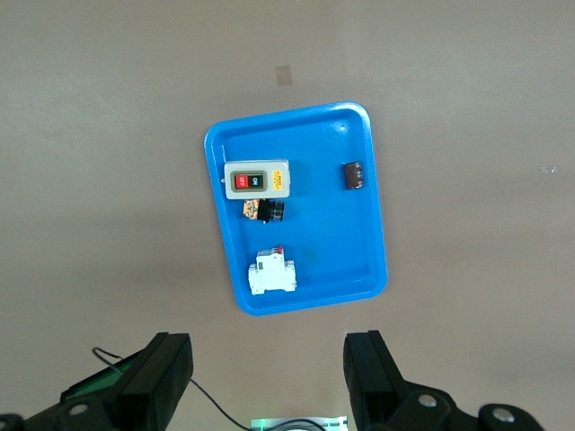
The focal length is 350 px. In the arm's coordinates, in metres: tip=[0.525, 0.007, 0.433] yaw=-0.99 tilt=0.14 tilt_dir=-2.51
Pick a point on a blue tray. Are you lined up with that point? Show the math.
Blue tray: pixel (330, 231)
Where the gripper would land: (282, 198)
Gap right in the image ≈ 0.082 m
Gap up in the image ≈ -0.060 m
Image right, in the arm's axes = (cos(yaw), sin(yaw)) = (cos(-0.99), sin(-0.99)) = (0.549, -0.836)
Image up, in the arm's axes = (-sin(yaw), cos(yaw)) = (0.836, 0.549)
Move = gap right · image right + gap up · image up = 0.082 · (0.549, -0.836) + (-0.060) · (0.836, 0.549) = (-0.005, -0.101) m
Goal = tip + move = (0.525, 0.007) + (-0.005, -0.101) = (0.520, -0.094) m
Distance to move = √((-0.005)² + (-0.101)²) = 0.101 m
Lined up (within 0.02 m)? 0.101 ≥ 0.02, so no
